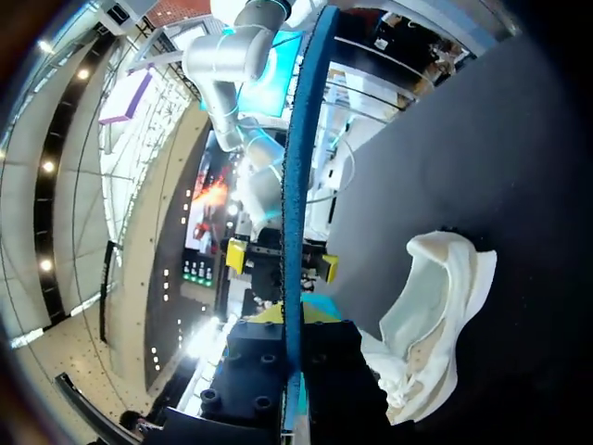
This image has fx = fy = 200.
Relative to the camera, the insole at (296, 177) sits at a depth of 5.6cm.
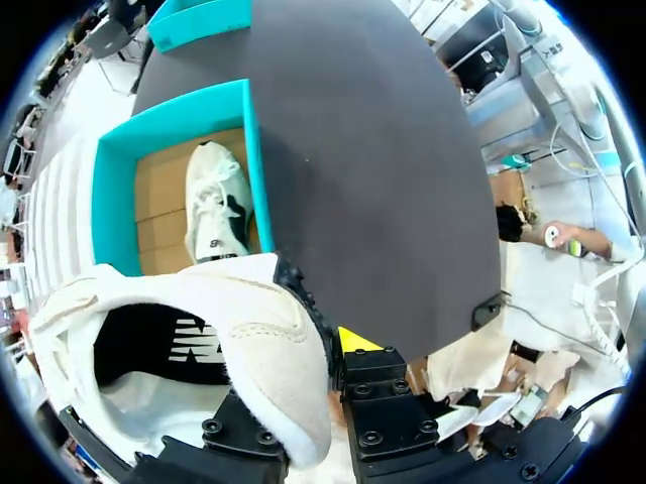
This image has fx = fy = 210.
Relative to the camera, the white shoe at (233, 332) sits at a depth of 6.6cm.
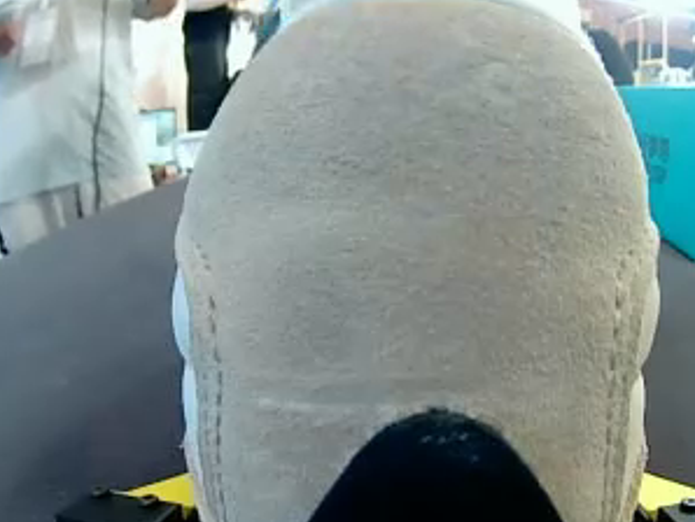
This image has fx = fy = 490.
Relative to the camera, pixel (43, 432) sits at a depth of 16.5cm.
